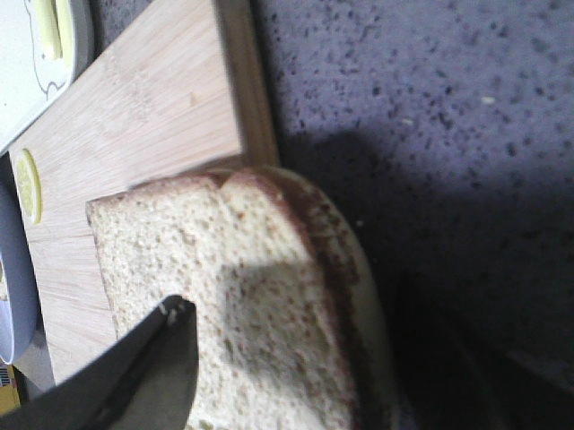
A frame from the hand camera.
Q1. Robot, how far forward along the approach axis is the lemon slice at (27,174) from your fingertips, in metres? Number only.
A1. 0.217

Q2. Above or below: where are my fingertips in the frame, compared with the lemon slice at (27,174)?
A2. below

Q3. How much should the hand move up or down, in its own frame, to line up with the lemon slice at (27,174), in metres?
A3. 0.024 down

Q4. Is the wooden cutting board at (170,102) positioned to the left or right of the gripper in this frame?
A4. left

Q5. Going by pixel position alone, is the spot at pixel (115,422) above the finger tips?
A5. no

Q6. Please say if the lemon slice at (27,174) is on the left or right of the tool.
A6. left

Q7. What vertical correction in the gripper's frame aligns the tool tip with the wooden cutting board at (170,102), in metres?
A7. 0.047 up

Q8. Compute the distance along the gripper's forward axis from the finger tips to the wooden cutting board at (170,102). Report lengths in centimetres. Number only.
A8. 7.8

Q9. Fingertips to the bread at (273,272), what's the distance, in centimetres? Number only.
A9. 1.6

